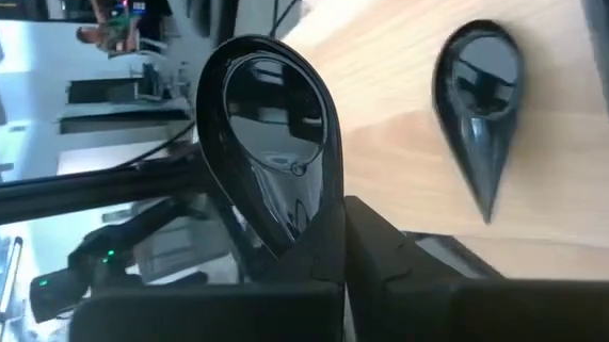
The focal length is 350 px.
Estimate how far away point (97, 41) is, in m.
3.631
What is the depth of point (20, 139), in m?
4.197
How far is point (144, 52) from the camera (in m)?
3.852
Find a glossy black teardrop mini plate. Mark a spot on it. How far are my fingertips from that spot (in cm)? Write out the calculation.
Where the fingertips would meet: at (343, 212), depth ~ 10.9 cm
Glossy black teardrop mini plate: at (479, 65), depth ~ 17.3 cm
Forward = object depth - fingertip depth = 17.3 - 10.9 = 6.4 cm
Right of the fingertips ~ 7.5 cm
Down from the fingertips ~ -6.3 cm
Straight-line distance = sqrt(forward**2 + right**2 + down**2) = sqrt(6.4**2 + 7.5**2 + (-6.3)**2) = 11.7 cm
